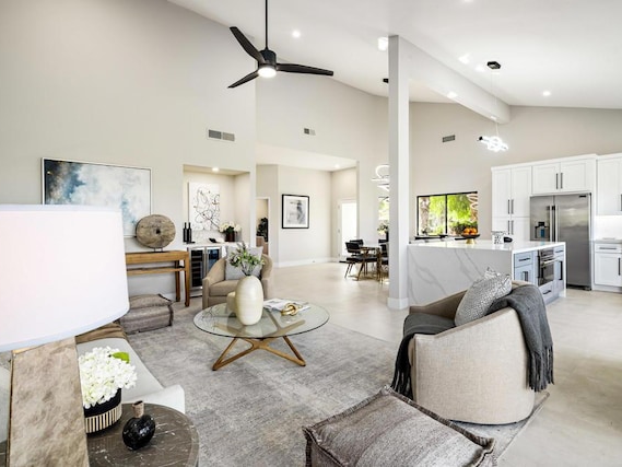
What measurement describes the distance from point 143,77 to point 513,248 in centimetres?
581

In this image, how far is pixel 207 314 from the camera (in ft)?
10.4

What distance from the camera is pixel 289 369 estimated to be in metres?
2.95

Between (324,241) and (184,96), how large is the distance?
6.53m

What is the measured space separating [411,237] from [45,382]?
10034 mm

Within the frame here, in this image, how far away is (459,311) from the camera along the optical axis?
93.7 inches

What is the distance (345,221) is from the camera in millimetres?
11284

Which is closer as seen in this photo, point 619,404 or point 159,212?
point 619,404

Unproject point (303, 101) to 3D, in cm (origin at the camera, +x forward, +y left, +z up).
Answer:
(827, 19, 316)

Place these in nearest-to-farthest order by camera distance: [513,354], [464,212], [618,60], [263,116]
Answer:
[513,354] → [618,60] → [263,116] → [464,212]

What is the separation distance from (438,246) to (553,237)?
3.22 m

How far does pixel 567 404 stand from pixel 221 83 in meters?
6.36

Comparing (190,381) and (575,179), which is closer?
(190,381)

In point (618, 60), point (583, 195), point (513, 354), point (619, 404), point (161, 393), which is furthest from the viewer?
point (583, 195)

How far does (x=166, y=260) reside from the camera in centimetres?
533

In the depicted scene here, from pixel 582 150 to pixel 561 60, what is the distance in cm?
287

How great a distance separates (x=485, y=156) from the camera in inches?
336

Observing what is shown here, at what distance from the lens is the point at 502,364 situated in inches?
81.2

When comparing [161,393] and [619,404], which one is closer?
[161,393]

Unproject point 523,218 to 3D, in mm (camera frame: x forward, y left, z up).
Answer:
(7254, -4328, 315)

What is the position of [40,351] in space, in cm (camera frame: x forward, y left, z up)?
(73, 59, -26)

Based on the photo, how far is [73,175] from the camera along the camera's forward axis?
474 cm

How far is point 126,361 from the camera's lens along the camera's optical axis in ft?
4.34
